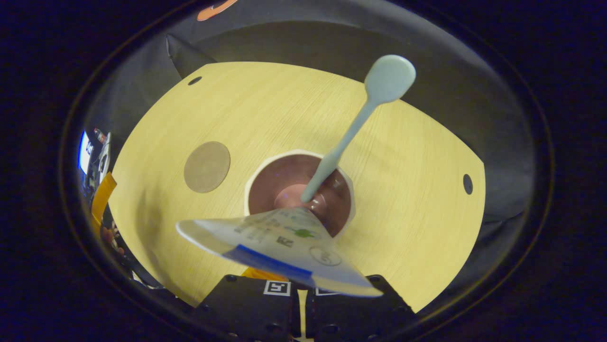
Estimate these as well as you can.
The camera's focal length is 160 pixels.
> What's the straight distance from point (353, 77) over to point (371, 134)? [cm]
roughly 18.8 cm
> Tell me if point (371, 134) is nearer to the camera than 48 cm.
yes
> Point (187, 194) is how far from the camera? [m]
roughly 0.206 m
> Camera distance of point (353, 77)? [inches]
roughly 11.0 in
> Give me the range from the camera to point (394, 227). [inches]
roughly 7.5 in
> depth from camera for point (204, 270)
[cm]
roughly 16.3 cm
